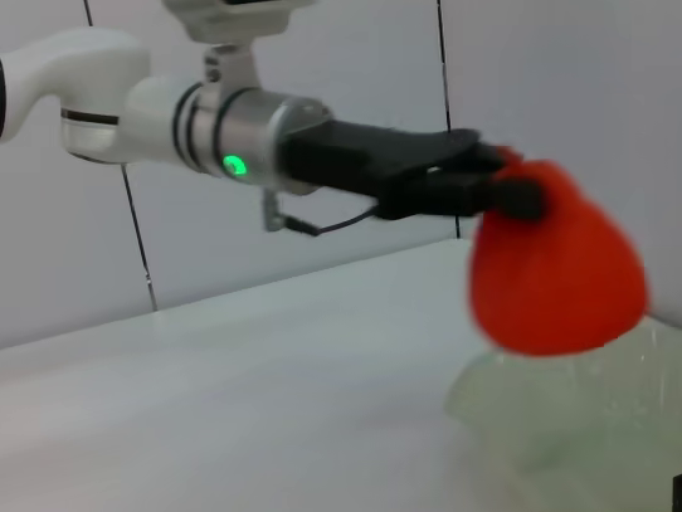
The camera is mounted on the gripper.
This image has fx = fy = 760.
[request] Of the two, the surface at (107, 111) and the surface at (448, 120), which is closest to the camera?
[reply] surface at (107, 111)
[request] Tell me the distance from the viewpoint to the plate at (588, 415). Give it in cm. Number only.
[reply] 55.2
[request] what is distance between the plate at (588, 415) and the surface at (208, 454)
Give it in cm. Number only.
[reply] 28.3
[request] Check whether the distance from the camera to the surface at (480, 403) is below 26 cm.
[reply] No
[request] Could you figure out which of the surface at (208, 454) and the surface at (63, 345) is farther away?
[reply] surface at (63, 345)
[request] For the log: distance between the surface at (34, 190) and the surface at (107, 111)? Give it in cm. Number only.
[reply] 40.3
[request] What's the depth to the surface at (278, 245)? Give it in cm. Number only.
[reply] 94.6
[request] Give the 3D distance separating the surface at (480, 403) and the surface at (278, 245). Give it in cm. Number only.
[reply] 47.2
